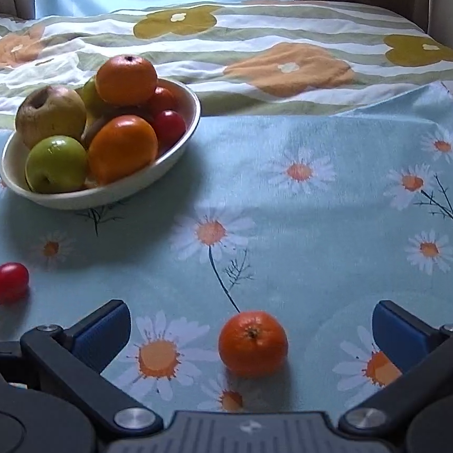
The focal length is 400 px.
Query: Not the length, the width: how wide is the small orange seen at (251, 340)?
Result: It measures about 3.7 centimetres.
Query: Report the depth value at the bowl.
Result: I'd say 33.5 centimetres.
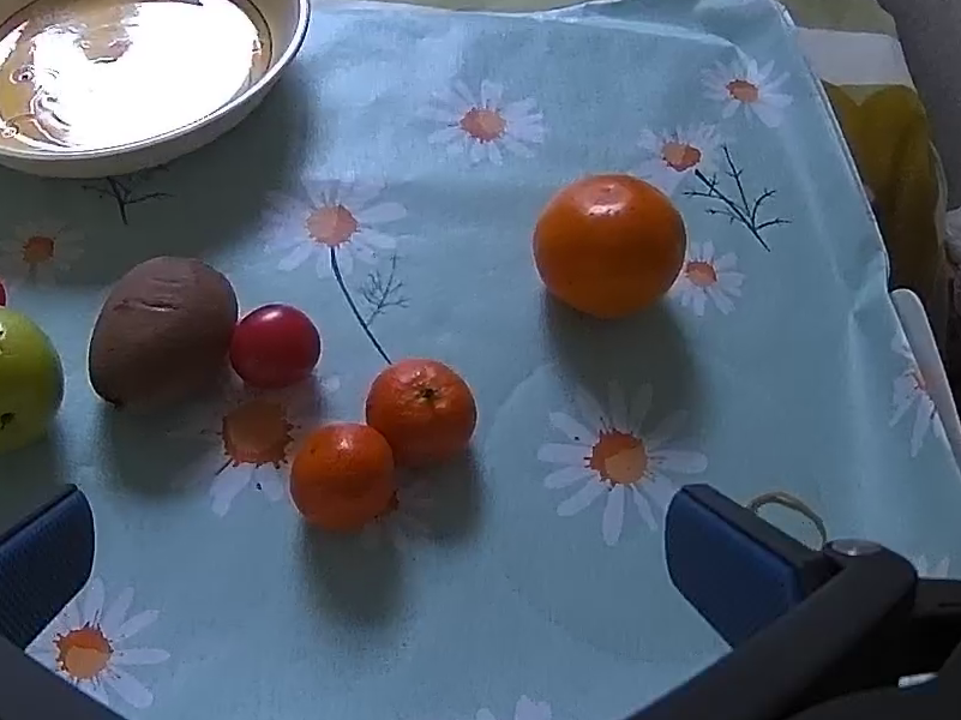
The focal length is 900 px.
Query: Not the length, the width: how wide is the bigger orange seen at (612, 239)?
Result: It measures about 6.0 centimetres.
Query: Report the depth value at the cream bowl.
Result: I'd say 43.8 centimetres.
